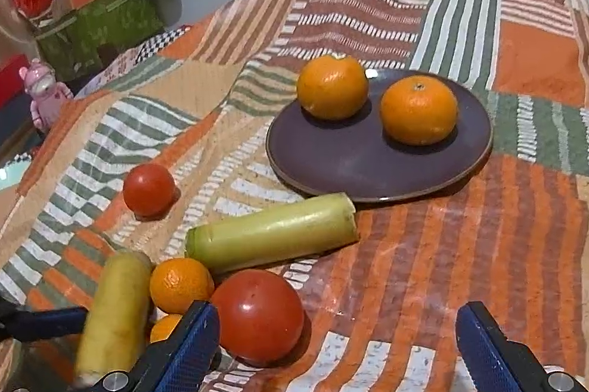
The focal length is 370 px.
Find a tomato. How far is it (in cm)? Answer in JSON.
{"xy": [262, 315], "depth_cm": 16.5}
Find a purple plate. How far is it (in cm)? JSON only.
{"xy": [318, 156], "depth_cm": 30.9}
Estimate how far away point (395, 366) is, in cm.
17.2
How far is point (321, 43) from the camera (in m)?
0.439
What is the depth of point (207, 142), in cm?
33.4
